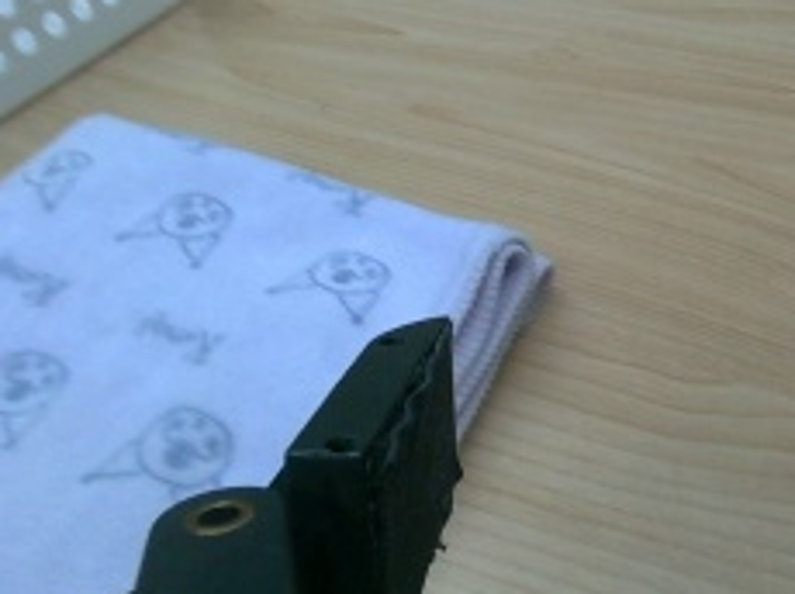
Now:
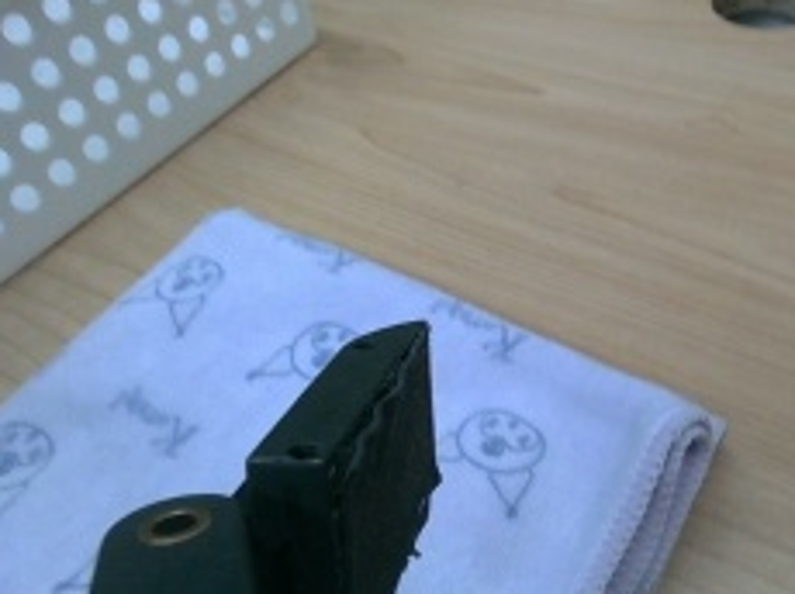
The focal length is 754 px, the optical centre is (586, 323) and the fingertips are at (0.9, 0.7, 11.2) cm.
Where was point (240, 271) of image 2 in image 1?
[108, 157]
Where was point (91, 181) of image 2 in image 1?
out of view
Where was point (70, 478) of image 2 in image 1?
out of view
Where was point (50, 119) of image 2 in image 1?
out of view
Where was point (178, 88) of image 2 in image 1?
[44, 27]
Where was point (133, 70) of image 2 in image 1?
out of view
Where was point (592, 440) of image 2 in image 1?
[428, 265]
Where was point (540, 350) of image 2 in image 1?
[387, 207]
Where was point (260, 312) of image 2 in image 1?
[128, 188]
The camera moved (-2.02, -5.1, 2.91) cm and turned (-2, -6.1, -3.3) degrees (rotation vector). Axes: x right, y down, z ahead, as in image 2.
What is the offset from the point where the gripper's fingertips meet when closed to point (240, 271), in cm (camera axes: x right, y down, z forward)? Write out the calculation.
In image 1: (108, 157)
Lens distortion: small
With the camera's turn undone = (108, 157) rotated by (2, 6.1, 3.3) degrees = (221, 116)
Parallax in y = 116 − 271 = -155 px
Pixels from centre = 116 − 323 = -207 px
Depth = (focal length × move down − pixels from centre × move ahead) ÷ parallax = (754 × (-5.1) − (-207) × 2.91) ÷ (-155) = (-3845.4 − (-602.37)) ÷ (-155) = -3243.03 ÷ (-155) = 20.9 cm
Right of the camera = (x − centre x) × depth ÷ focal length = (240 − 586) × 20.9 ÷ 754 = -9.6 cm
Down from the camera = (y − centre y) × depth ÷ focal length = (271 − 323) × 20.9 ÷ 754 = -1.4 cm
Offset = (right, down, depth) − fingertips = (-9.6, -1.4, 20.9) − (0.9, 0.7, 11.2) = (-10.5, -2.1, 9.7) cm
Between the fingers? no
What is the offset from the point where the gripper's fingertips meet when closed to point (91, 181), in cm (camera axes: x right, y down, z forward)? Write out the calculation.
In image 1: out of view, so can't triangulate
Depth ≈ 27.3 cm
Right of the camera ≈ -18.1 cm
Down from the camera ≈ -5.2 cm
Offset = (right, down, depth) − fingertips = (-18.1, -5.2, 27.3) − (0.9, 0.7, 11.2) = (-19.0, -5.9, 16.1) cm
Between the fingers? no
